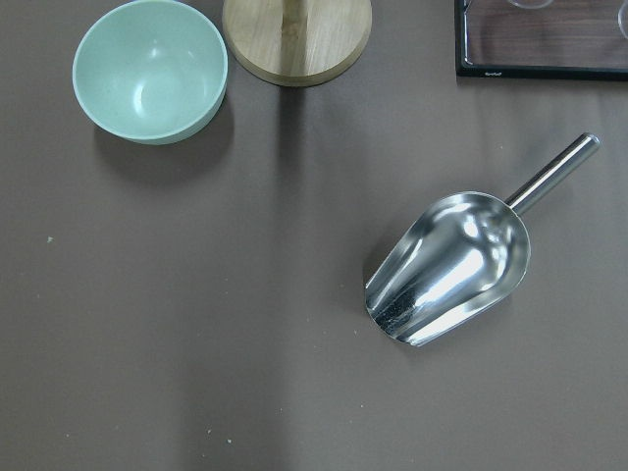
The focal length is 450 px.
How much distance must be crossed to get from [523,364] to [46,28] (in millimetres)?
570

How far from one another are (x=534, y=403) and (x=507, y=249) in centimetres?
13.9

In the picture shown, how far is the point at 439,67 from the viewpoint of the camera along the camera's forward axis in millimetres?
457

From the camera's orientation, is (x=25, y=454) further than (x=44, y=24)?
No

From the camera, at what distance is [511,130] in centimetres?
44.5

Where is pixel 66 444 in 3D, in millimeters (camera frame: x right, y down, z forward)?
(-216, 183, 392)

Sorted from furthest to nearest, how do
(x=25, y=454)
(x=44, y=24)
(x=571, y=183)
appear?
(x=44, y=24)
(x=571, y=183)
(x=25, y=454)

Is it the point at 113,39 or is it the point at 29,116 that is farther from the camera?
the point at 29,116

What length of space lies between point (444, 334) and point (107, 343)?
30.4 centimetres

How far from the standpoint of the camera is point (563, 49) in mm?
453

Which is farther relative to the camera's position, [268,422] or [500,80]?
[500,80]

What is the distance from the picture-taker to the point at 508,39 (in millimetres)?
455

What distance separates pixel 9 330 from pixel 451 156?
44.1 centimetres

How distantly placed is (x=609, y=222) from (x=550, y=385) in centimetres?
16.3

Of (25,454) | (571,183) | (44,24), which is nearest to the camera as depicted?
(25,454)

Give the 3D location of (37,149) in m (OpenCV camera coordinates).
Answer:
(-0.270, -0.082, 0.441)

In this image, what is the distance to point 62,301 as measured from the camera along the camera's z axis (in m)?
0.414

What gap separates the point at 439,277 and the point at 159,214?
263mm

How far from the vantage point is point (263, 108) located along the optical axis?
449 mm

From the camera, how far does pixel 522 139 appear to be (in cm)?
44.3

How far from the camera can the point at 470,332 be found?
40.9cm

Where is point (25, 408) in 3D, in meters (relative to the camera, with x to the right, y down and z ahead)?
(-0.255, 0.154, 0.397)

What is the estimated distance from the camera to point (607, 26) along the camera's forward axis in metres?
0.458
